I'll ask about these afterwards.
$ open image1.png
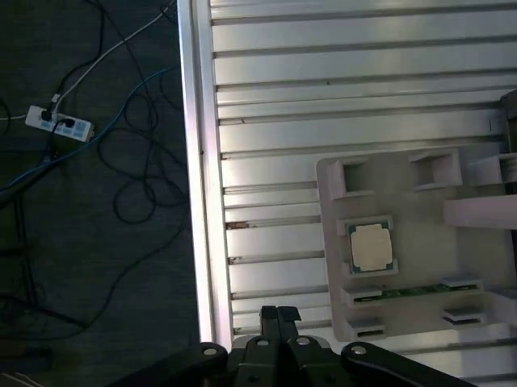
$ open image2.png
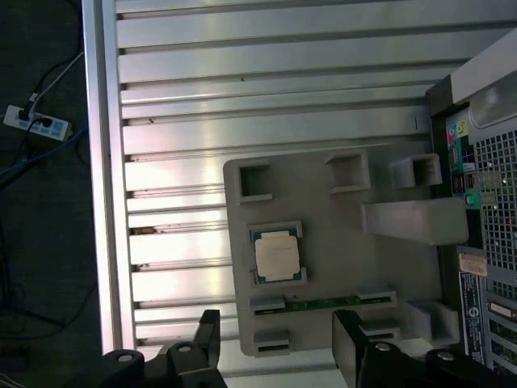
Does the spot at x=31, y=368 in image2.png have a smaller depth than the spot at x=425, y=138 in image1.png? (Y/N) N
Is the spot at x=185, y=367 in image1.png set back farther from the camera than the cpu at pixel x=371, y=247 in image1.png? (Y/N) N
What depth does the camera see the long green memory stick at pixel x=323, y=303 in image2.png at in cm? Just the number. 32.7
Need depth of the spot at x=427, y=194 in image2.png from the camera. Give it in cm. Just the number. 33.9
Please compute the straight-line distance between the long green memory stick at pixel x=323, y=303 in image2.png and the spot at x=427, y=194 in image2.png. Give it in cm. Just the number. 16.0
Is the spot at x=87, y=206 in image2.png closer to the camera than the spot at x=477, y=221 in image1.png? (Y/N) N
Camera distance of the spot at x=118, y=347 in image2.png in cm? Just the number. 33.6
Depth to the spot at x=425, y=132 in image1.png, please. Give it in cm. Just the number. 37.2
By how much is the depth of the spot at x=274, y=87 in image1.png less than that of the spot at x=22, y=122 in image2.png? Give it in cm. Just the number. 77.4
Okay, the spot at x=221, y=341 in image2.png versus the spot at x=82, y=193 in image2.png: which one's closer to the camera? spot at x=221, y=341 in image2.png
